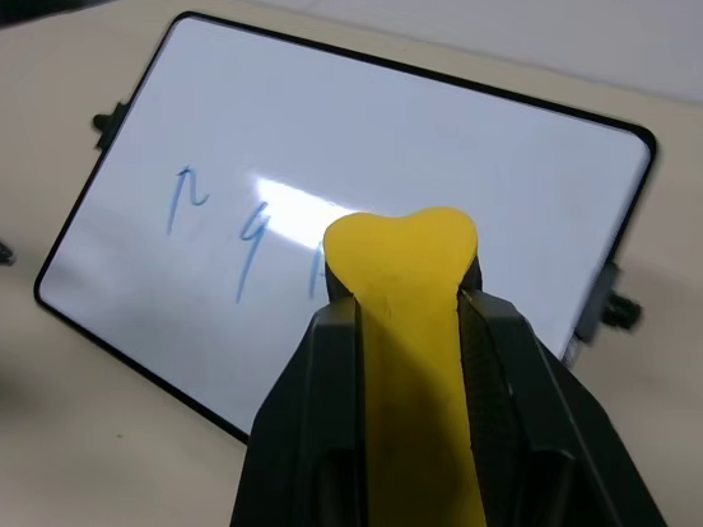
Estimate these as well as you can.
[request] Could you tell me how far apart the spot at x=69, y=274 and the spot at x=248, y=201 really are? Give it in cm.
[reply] Best guess: 11.7 cm.
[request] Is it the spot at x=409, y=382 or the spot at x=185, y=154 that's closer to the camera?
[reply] The spot at x=409, y=382 is in front.
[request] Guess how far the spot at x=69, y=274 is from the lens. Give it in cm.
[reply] 28.4 cm from the camera.
